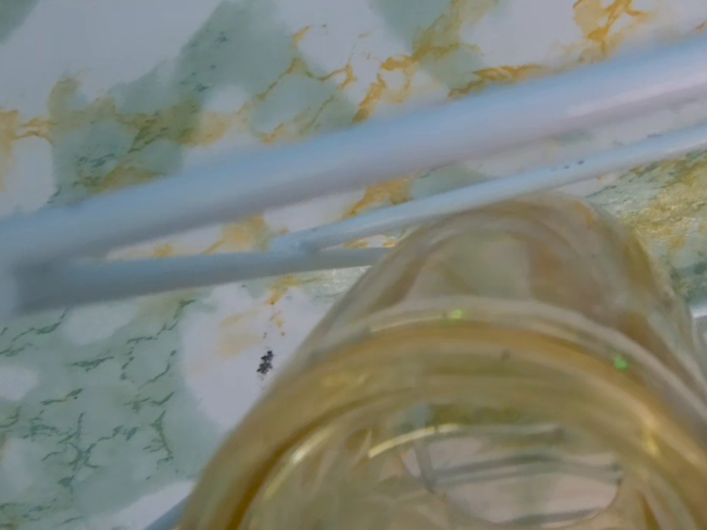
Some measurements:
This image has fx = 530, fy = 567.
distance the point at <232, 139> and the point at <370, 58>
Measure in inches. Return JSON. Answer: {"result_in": 1.9}
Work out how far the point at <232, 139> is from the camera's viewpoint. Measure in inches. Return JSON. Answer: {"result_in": 7.0}
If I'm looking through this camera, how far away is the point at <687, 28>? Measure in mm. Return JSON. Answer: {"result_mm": 127}
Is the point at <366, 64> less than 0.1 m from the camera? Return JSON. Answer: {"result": false}
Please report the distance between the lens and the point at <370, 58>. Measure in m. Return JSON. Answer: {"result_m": 0.160}
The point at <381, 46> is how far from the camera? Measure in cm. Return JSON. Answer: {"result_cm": 15.8}
